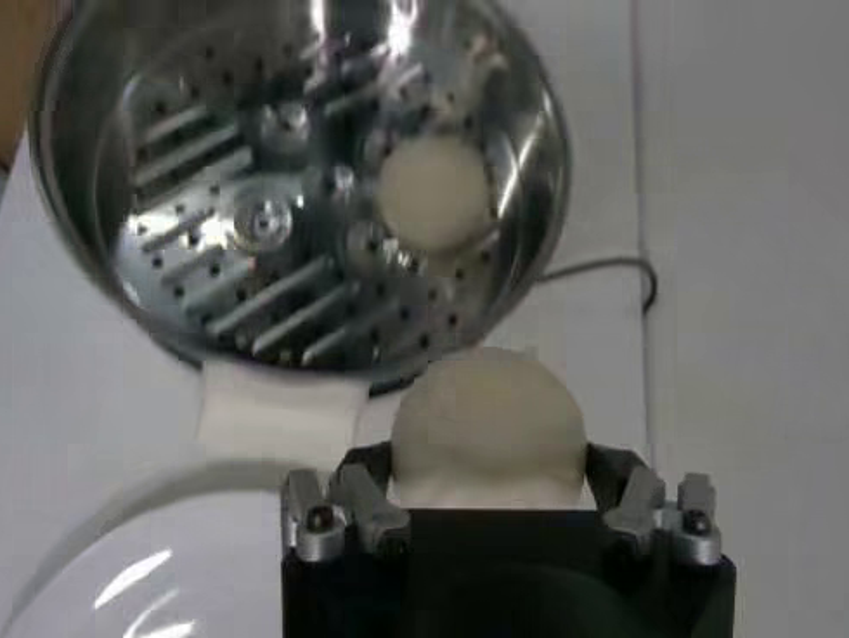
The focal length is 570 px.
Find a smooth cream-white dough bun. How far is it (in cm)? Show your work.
Position in the image: (434, 186)
Opposite edges: (430, 135), (436, 251)
Apparent size = sqrt((436 - 430)**2 + (251 - 135)**2) = 116 px
Real size ~ 7.6 cm
Depth = focal length * real size / apparent size = 570 * 7.6 / 116 = 37.3 cm
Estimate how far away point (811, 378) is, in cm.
61.6
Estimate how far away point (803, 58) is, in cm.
74.7
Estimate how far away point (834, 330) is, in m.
0.641
